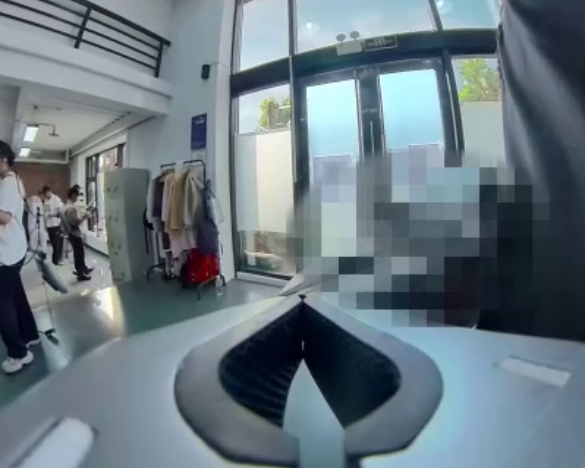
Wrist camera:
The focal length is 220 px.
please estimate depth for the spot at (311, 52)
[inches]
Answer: 75.1
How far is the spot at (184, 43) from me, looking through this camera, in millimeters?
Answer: 2311
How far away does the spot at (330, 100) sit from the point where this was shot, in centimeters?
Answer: 203.9
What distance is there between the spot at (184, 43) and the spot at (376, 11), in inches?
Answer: 106.6
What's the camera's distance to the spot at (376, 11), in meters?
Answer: 1.511
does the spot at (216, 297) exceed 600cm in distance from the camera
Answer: No
